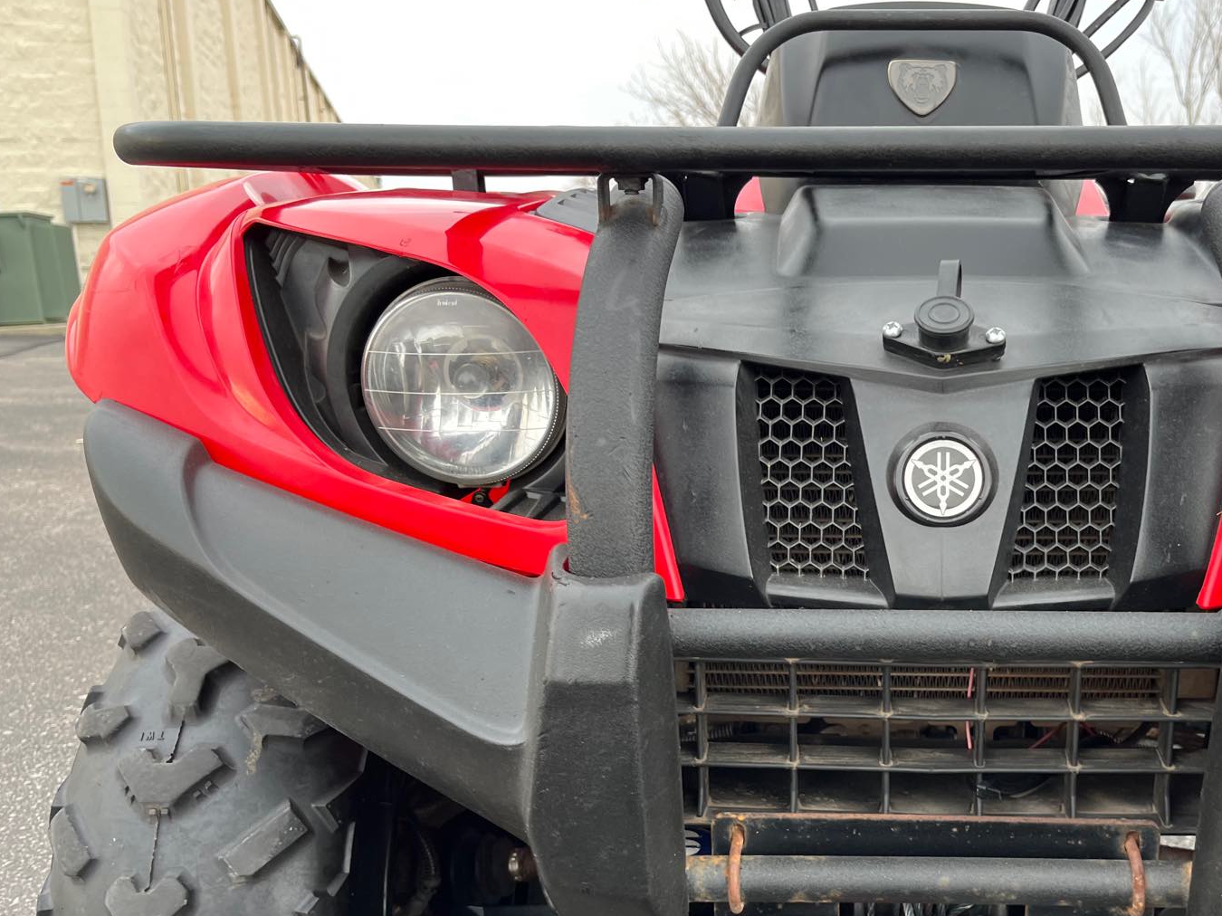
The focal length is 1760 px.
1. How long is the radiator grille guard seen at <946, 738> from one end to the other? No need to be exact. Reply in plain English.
It comes to about 34 cm.
